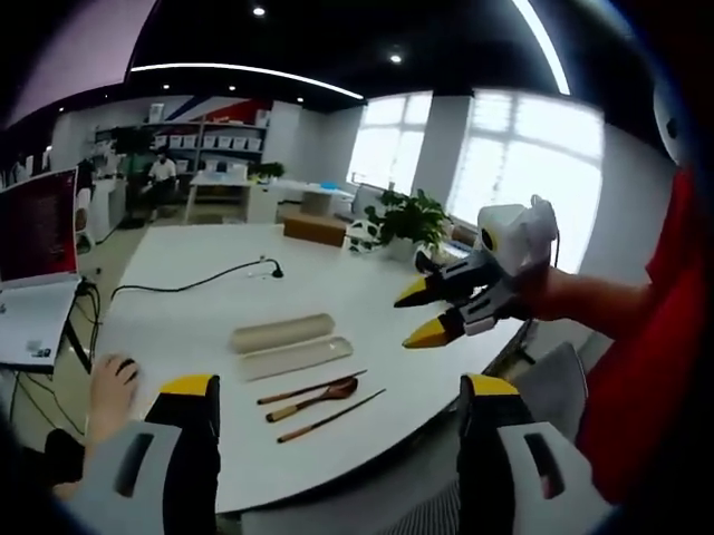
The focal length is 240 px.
Going straight from the case tray seen at (295, 358) to pixel (347, 99) covers 5798 millimetres.
Pixel (183, 396) and pixel (404, 404) are 421 millimetres apart.
The camera's distance to the case tray seen at (295, 358) comes out to 448 millimetres.
Seen from the camera, pixel (347, 99) lies at a depth of 4472 millimetres.
The image puts pixel (285, 443) at a depth of 276 millimetres.
Pixel (394, 162) appears at a camera distance of 3651 millimetres.
Of pixel (404, 404) and pixel (251, 118), the lower depth value goes to pixel (404, 404).
